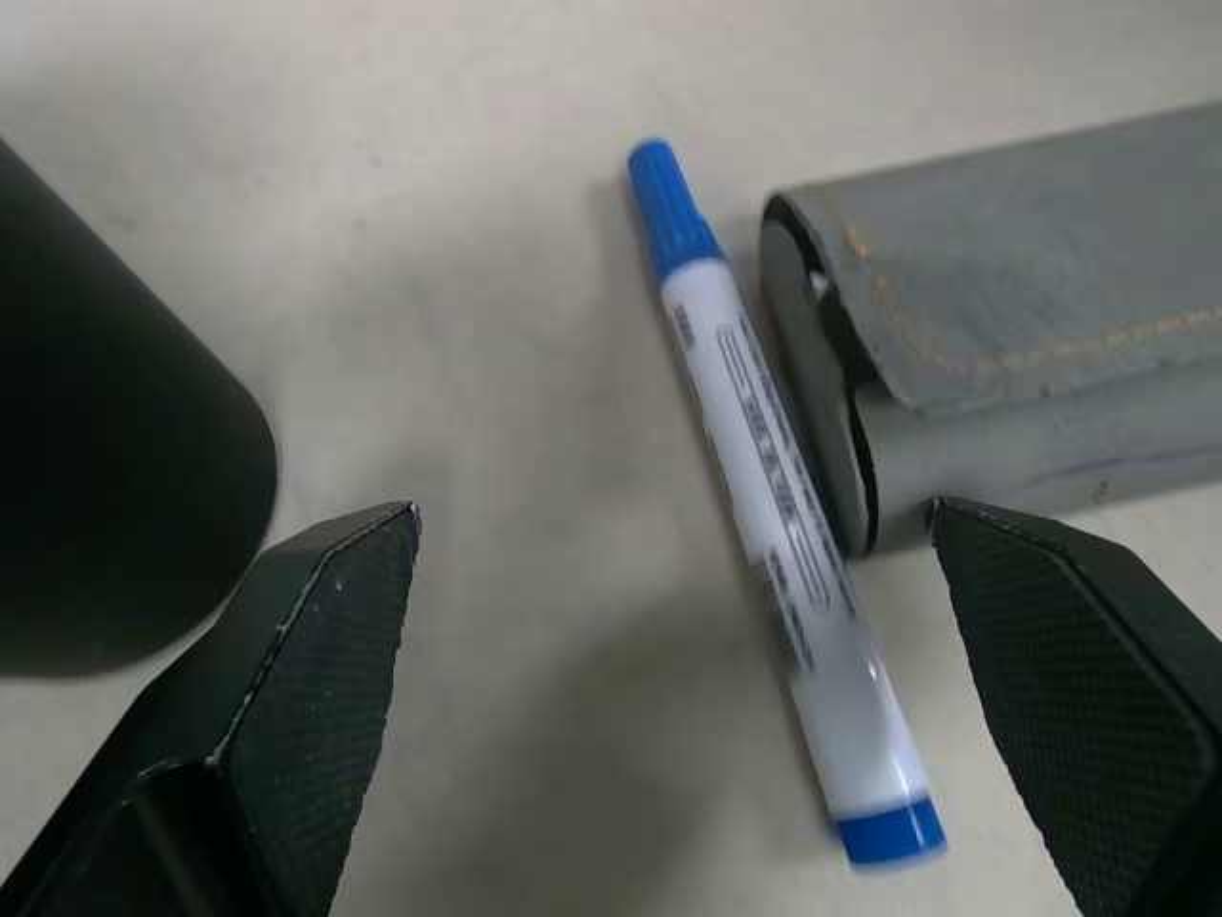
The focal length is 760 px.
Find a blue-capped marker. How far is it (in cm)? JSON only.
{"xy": [778, 533], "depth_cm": 11.3}
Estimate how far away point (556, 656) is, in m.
0.119
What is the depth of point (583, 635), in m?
0.120
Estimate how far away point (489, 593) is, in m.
0.123
